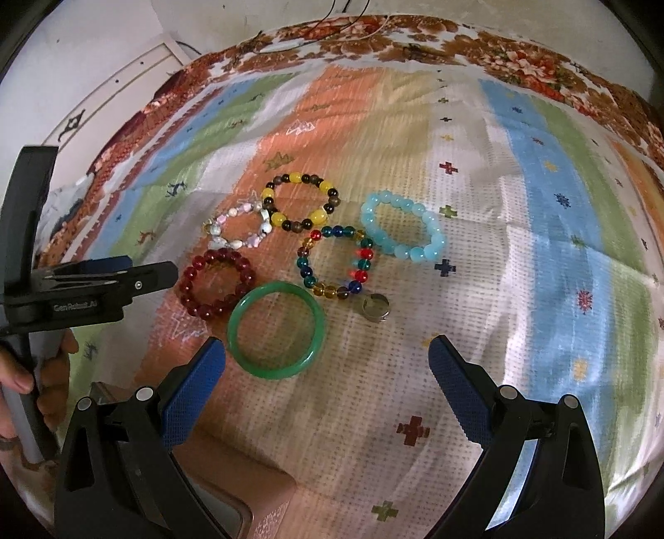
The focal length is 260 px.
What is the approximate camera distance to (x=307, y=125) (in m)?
0.306

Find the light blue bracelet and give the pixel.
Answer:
(403,231)

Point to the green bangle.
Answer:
(275, 329)

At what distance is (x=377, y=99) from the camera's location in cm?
32.0

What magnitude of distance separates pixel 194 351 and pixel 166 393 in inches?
5.18

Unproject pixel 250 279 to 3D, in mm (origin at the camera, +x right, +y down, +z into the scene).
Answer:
(-65, 6, 201)

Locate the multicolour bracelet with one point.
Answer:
(336, 261)

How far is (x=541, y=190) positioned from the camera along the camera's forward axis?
7.47 inches

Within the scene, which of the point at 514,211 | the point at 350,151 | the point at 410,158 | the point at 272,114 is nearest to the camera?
the point at 514,211

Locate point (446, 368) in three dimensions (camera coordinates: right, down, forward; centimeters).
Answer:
(4.7, 3.9, 9.1)

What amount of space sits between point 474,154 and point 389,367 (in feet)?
0.770

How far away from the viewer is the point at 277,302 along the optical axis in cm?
19.1

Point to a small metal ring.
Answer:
[376, 309]

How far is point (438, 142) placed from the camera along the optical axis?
24.4cm

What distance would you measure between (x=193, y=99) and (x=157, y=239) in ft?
1.786

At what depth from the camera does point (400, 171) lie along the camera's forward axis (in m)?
0.230

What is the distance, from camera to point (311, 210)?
0.231 meters

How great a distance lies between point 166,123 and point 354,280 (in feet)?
2.165

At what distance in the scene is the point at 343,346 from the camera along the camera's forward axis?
0.545ft

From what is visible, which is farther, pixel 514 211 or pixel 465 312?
pixel 514 211

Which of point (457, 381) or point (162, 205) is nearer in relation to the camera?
point (457, 381)
